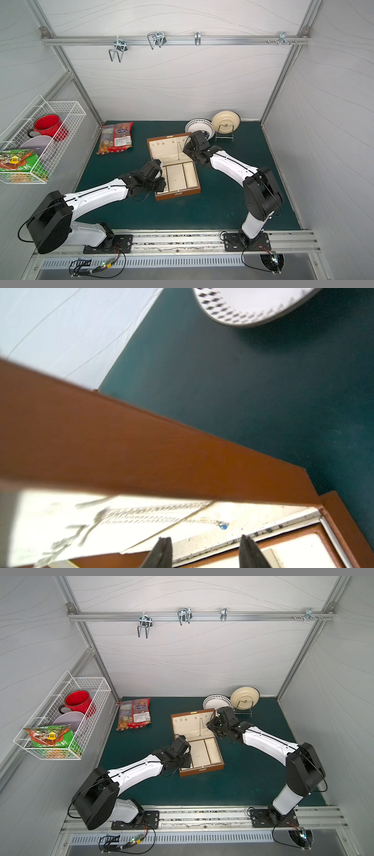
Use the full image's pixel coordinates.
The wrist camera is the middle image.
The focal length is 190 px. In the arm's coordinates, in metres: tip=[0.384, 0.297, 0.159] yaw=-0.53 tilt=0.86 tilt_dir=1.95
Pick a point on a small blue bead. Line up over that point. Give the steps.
Small blue bead: at (222, 525)
Going straight down, the gripper lands at: (270, 509)
Gap right in the image ≈ -0.046 m
Gap up in the image ≈ -0.024 m
Image right, in the arm's axes = (cos(yaw), sin(yaw)) = (cos(-0.53), sin(-0.53)) = (0.863, -0.506)
Image up, in the arm's axes = (-sin(yaw), cos(yaw)) = (0.506, 0.863)
Move = gap right · image right + gap up · image up = -0.046 · (0.863, -0.506) + (-0.024) · (0.506, 0.863) = (-0.052, 0.003) m
Target = tip + move = (0.384, 0.297) + (-0.052, 0.003) = (0.332, 0.300) m
Distance to move = √((-0.052)² + 0.003²) = 0.052 m
Already lined up (within 0.02 m)? 0.052 ≥ 0.02, so no
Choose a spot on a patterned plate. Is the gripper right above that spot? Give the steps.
Patterned plate: at (251, 305)
Going straight down, the gripper lands at: (270, 509)
Gap right in the image ≈ -0.041 m
Gap up in the image ≈ 0.206 m
Image right, in the arm's axes = (cos(yaw), sin(yaw)) = (cos(-0.53), sin(-0.53)) = (0.863, -0.506)
Image up, in the arm's axes = (-sin(yaw), cos(yaw)) = (0.506, 0.863)
Move = gap right · image right + gap up · image up = -0.041 · (0.863, -0.506) + 0.206 · (0.506, 0.863) = (0.069, 0.199) m
Target = tip + move = (0.384, 0.297) + (0.069, 0.199) = (0.453, 0.496) m
Distance to move = √(0.069² + 0.199²) = 0.211 m
Lined up (within 0.02 m)? 0.211 ≥ 0.02, so no
